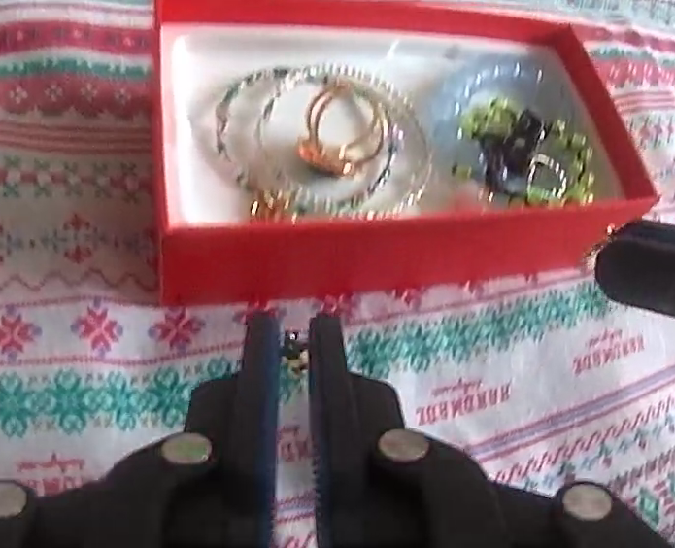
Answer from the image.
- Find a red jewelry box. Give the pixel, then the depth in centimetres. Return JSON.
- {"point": [365, 256], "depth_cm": 18.7}
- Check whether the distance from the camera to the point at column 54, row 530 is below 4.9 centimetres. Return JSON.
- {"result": false}
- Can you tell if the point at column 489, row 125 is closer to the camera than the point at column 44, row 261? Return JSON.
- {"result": false}
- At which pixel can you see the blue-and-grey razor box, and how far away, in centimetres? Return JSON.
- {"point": null, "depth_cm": null}
